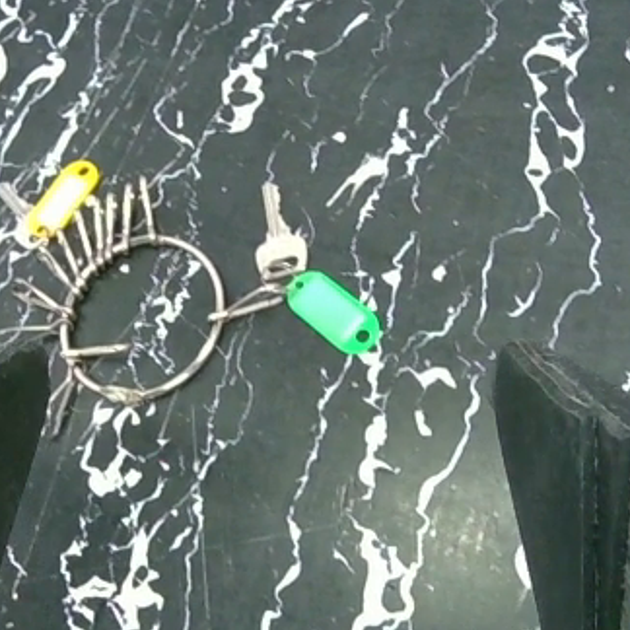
- In a copy of this image mirrored top-to-bottom, is the silver key near (280, 255) to the left or right of the yellow-headed key near (78, 181)?
A: left
B: right
- B
- From the camera's view, does putting your hand on the right side of the green key near (319, 300) and pushing move the green key near (319, 300) toward the yellow-headed key near (78, 181)?
A: no
B: yes
- B
